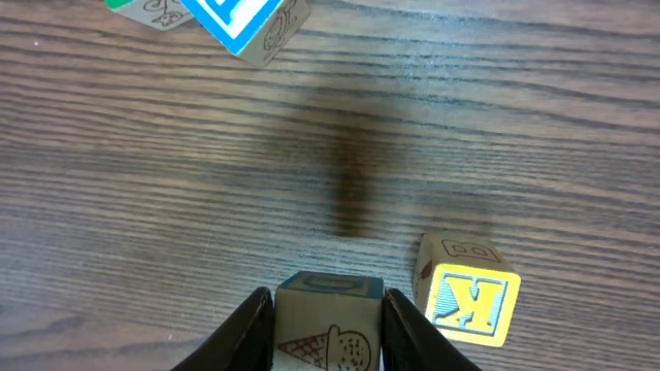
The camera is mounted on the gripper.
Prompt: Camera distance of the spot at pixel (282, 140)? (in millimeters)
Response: 146 mm or so.

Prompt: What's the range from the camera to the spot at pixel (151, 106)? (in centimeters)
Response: 15.0 cm.

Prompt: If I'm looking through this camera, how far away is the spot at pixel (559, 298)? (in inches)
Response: It's about 5.7 in away.

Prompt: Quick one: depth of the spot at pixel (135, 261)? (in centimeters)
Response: Somewhere near 16.8 cm.

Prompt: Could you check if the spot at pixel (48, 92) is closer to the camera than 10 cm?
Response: No

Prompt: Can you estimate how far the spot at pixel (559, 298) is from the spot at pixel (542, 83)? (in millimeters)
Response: approx 92 mm

